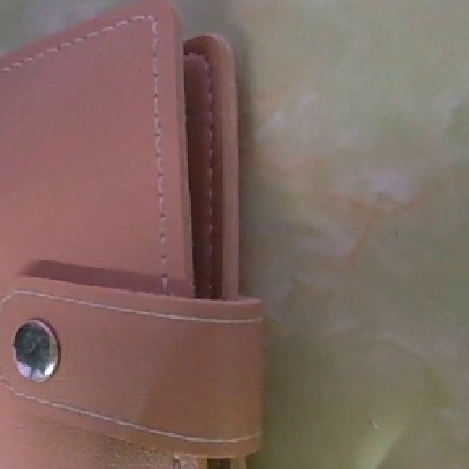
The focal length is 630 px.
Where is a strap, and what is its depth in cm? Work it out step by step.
Position in the image: (160, 371)
Endpoints: (121, 438), (136, 292)
Apparent size = √((136 - 121)² + (438 - 292)²) = 147 px
True size ≈ 2.1 cm
Depth = focal length · true size / apparent size = 630 · 2.1 / 147 = 9.0 cm
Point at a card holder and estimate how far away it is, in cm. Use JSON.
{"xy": [92, 338], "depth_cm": 9.2}
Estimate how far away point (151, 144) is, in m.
0.091
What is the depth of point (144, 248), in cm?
9.1
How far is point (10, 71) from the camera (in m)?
0.110
